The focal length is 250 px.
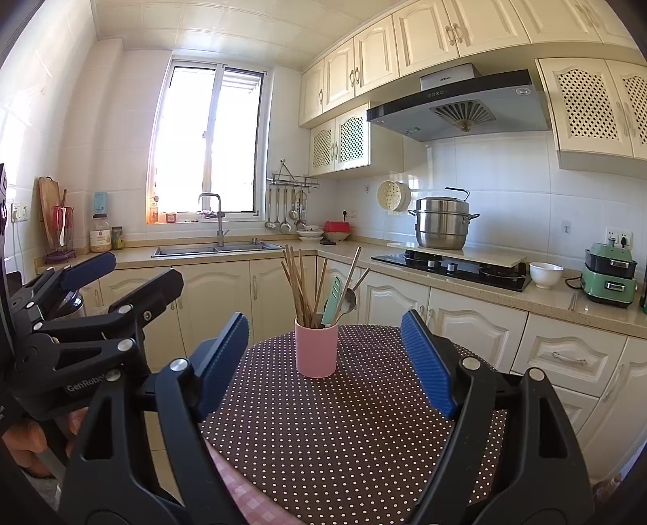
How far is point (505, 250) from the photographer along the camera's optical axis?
3.557ft

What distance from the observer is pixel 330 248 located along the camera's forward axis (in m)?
1.580

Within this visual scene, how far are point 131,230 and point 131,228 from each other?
1.7 centimetres

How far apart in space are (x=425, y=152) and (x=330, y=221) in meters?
0.982

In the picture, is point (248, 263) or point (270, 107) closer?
point (248, 263)

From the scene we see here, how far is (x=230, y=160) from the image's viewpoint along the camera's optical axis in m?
1.807

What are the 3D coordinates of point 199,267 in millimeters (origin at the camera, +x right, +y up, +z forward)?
(-639, -98, 1157)

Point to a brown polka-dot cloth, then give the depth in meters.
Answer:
(344,424), 0.305 meters

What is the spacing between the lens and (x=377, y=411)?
0.332 m

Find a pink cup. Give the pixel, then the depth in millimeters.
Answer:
[316, 351], 423 millimeters

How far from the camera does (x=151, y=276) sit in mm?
1014

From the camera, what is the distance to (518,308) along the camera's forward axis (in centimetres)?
59.5

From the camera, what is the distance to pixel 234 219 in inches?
71.96

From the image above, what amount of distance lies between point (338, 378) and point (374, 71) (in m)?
1.540

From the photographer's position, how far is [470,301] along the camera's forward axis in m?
0.750

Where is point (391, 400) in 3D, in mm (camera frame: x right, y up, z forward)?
(114, -259, 359)

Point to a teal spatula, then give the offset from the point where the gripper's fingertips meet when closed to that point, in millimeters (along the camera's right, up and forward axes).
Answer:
[334, 301], offset (17, -64, 338)

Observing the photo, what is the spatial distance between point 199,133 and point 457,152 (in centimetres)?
184.1

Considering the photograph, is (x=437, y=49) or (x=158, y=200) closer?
(x=437, y=49)

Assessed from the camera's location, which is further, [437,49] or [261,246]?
[261,246]
